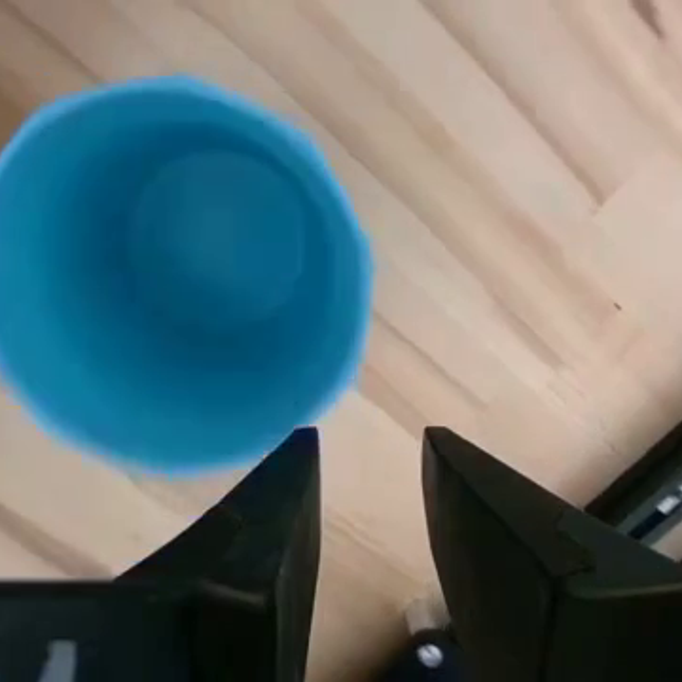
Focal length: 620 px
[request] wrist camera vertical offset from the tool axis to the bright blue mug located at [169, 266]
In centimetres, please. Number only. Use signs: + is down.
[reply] -0.2
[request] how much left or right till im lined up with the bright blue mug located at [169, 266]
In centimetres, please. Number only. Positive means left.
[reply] 6.6
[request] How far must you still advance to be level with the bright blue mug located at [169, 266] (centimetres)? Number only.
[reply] 12.9
